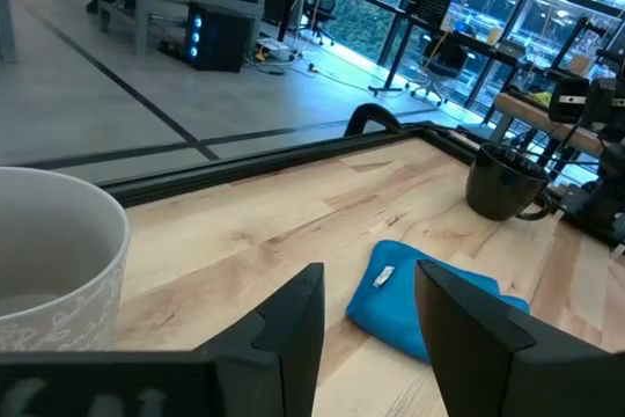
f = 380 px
Operator: To set a cup down as far from the light grey mug seen at x=43, y=224 as possible, which side of the image should it go on, left or right?
Robot: right
Operator: If someone wants the gripper to back off from the light grey mug seen at x=43, y=224, which way, right or left, should they move it in the camera's view?
Robot: right
